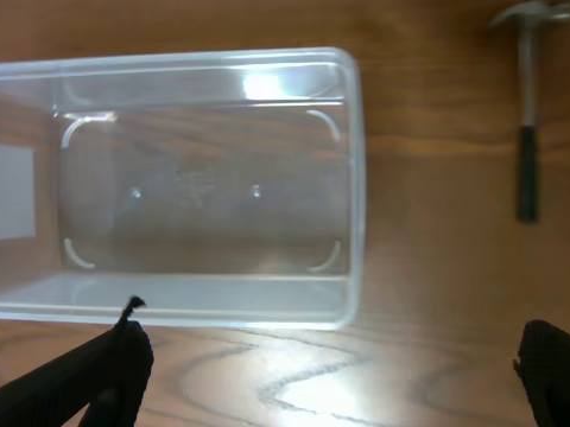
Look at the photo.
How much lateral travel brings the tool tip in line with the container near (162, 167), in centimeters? 16.4 cm left
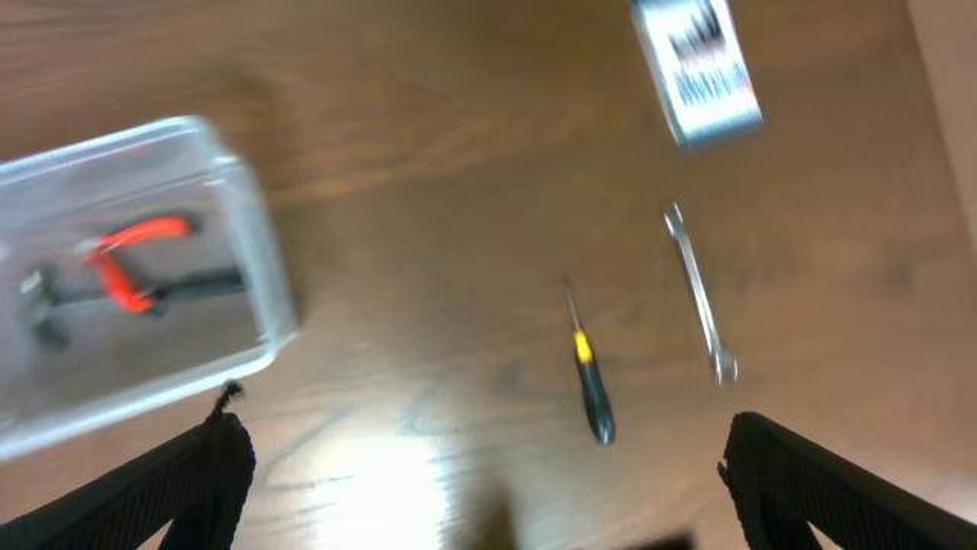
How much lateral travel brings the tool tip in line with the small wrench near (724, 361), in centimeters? 22.1 cm right
